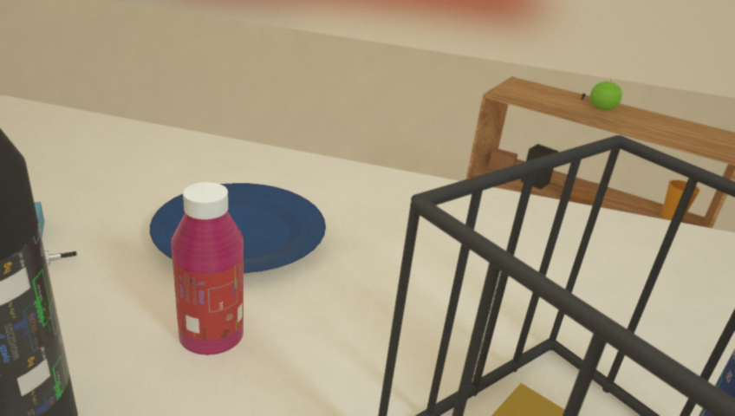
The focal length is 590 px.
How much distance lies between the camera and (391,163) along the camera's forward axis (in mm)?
2715

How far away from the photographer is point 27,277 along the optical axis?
308 millimetres

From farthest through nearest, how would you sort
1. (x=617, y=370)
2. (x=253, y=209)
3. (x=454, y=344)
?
(x=253, y=209)
(x=454, y=344)
(x=617, y=370)

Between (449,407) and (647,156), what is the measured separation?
0.219m

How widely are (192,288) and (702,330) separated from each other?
45.1 centimetres

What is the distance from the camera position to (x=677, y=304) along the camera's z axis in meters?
0.571

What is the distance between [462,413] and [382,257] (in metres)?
0.290

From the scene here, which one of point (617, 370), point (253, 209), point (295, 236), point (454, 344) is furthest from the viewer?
point (253, 209)

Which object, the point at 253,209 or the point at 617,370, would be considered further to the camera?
the point at 253,209

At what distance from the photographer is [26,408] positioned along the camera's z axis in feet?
1.094

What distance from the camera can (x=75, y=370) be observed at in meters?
0.427

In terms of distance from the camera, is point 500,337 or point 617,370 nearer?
point 617,370

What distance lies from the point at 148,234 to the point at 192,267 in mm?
199

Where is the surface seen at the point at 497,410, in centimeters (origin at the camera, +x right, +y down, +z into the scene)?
(9.4, 14.6, 42.7)

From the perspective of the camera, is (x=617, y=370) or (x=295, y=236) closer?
(x=617, y=370)

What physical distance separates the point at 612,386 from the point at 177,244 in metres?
0.343

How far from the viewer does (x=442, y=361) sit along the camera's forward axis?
38.7 centimetres

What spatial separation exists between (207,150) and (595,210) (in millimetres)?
511

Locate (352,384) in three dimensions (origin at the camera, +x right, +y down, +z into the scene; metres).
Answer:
(-0.011, 0.132, 0.441)

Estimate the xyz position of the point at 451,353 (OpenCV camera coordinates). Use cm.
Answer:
(6.8, 11.8, 48.1)

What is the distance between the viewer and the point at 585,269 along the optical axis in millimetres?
608

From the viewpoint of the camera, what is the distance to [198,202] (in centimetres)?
39.8

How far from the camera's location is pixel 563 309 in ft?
0.771
